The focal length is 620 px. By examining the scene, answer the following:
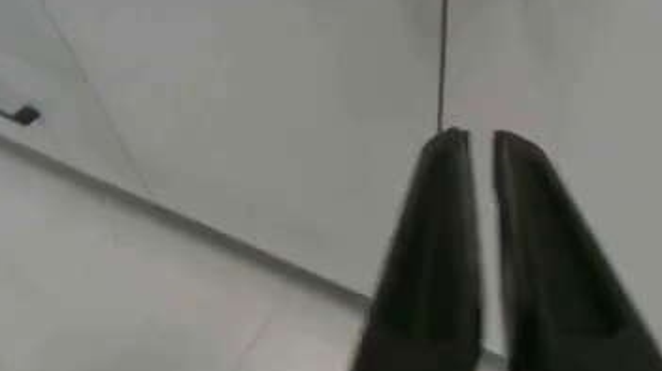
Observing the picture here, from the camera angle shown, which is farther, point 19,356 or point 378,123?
point 19,356

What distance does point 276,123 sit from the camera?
54.4 cm

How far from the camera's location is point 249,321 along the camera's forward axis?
829mm

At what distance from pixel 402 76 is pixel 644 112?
0.16 meters

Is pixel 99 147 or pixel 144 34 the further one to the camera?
pixel 99 147

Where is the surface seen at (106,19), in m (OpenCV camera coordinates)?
(-0.188, -0.142, 0.561)

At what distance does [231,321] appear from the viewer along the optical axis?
0.83 meters

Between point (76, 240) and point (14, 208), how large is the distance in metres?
0.12

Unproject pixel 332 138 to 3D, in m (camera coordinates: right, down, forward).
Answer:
(0.003, -0.039, 0.516)

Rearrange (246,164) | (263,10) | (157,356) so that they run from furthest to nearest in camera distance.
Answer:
1. (157,356)
2. (246,164)
3. (263,10)

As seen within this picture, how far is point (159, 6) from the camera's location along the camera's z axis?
19.92 inches

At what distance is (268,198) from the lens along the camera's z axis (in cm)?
66.1

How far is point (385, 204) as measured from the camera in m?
0.55

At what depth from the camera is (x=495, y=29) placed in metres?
0.35

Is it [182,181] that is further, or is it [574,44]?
[182,181]

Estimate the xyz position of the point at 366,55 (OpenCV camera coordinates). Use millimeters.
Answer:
(25, -89, 421)

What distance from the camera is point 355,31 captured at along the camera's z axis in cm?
41.0

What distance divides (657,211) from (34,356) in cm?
76.6

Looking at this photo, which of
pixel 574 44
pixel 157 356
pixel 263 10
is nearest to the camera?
pixel 574 44

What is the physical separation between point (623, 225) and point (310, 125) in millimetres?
258

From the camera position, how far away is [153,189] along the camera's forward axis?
795 mm

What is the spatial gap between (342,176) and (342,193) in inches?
1.06
